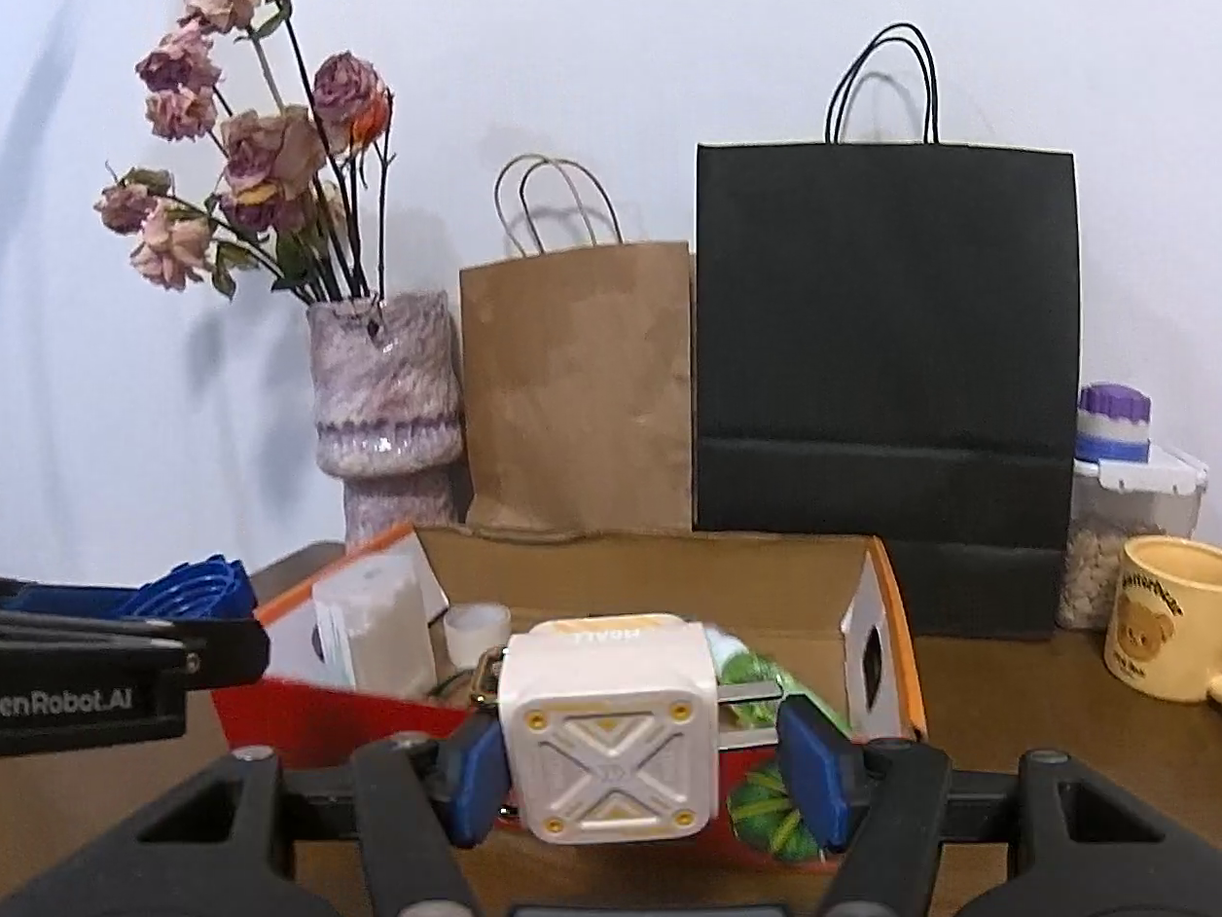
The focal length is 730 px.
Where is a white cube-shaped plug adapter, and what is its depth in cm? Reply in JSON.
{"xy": [609, 711], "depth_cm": 12.3}
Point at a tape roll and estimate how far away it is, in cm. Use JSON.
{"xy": [474, 627], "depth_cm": 46.3}
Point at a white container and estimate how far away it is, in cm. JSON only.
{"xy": [371, 618], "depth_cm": 35.8}
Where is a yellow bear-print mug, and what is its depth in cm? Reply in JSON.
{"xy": [1182, 597], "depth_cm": 33.4}
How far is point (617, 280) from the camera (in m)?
0.52
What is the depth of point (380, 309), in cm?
51.4
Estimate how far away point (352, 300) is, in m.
0.52
